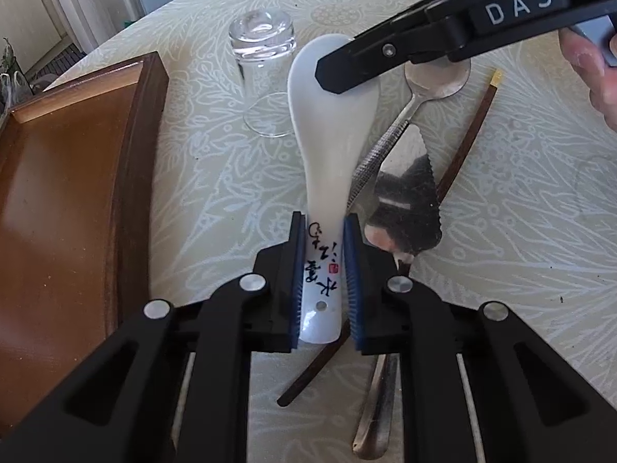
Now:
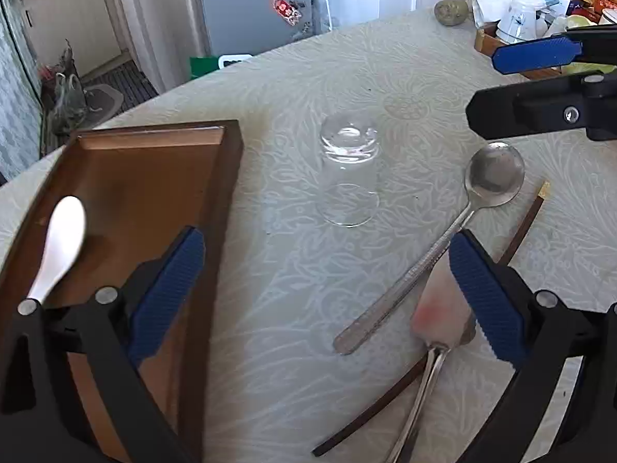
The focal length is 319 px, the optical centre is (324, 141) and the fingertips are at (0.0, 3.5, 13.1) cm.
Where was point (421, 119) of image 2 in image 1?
[353, 24]
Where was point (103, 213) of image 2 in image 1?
[39, 179]
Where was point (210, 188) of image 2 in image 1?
[130, 120]
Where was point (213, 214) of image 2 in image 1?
[134, 146]
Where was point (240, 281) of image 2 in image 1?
[172, 214]
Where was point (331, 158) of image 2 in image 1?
[246, 59]
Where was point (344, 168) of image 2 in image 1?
[261, 66]
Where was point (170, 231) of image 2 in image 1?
[97, 176]
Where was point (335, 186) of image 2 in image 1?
[264, 97]
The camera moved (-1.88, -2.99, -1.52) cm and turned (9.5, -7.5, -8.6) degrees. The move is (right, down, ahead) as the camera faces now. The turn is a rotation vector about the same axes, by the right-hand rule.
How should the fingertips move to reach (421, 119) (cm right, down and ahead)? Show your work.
Same point in image 1: (353, 24)
Lens distortion: too large to triangulate
Estimated depth ~ 28.6 cm
Right of the camera ~ 9.1 cm
Down from the camera ~ -2.0 cm
From the fingertips = (right, down, depth) - fingertips = (9.1, -2.0, 28.6) - (0.0, 3.5, 13.1) = (9.1, -5.5, 15.5) cm
Is that point where the fingertips would close? no
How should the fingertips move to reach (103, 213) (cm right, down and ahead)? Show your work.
Same point in image 1: (39, 179)
Lens distortion: too large to triangulate
Estimated depth ~ 19.8 cm
Right of the camera ~ -17.0 cm
Down from the camera ~ 5.6 cm
From the fingertips = (right, down, depth) - fingertips = (-17.0, 5.6, 19.8) - (0.0, 3.5, 13.1) = (-17.0, 2.1, 6.7) cm
Is that point where the fingertips would close? no
